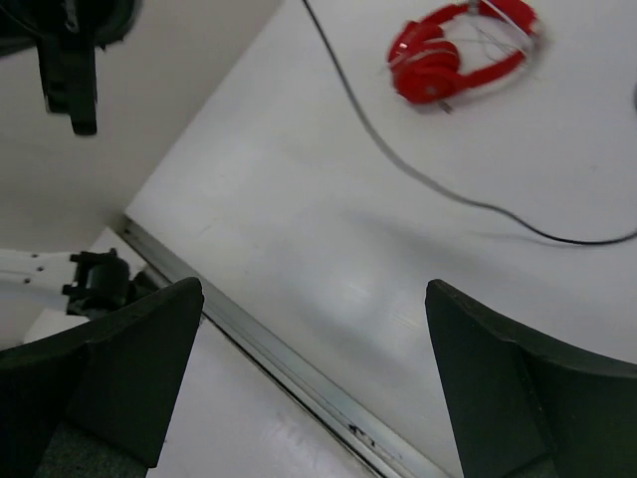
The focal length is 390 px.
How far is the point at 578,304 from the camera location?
361 millimetres

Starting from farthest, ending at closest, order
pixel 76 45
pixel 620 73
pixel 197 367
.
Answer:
pixel 197 367 > pixel 620 73 > pixel 76 45

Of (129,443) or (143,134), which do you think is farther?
(143,134)

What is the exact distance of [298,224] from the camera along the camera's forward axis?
1.863ft

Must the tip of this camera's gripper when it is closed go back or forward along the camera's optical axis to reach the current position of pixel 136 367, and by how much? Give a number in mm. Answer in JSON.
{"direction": "back", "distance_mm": 50}

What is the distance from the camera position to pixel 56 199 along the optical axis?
2.334 ft

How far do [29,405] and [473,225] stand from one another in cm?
43.8

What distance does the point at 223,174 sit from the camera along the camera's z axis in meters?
0.705

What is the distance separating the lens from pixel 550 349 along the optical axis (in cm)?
8.0

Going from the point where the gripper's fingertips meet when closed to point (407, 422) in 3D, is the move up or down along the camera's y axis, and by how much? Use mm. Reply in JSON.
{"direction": "down", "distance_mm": 165}

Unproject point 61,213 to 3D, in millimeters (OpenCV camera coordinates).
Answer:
(-500, -42, 726)

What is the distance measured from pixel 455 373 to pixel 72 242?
0.839 metres

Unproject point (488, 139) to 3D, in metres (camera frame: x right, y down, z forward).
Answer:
(0.200, -0.120, 0.484)

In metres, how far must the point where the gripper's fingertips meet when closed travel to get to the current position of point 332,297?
0.343

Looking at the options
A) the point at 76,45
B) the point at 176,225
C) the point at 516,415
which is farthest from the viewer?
the point at 176,225

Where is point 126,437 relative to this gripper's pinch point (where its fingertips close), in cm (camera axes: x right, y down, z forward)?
(-4.3, 3.0, -5.4)

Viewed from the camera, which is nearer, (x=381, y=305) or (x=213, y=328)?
(x=381, y=305)

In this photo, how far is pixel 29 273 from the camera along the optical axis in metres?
0.466

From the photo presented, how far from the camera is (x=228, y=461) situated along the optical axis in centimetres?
44.7

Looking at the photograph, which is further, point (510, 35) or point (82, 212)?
point (82, 212)

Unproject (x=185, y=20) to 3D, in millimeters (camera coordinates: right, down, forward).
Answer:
(-278, -424, 760)

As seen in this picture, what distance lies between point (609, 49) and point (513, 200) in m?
0.225

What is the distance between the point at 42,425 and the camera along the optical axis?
0.067 m

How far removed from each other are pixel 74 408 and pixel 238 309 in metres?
0.487

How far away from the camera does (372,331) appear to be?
0.443 m

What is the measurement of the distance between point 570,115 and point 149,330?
50.3cm

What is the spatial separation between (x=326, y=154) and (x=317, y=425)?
0.378 m
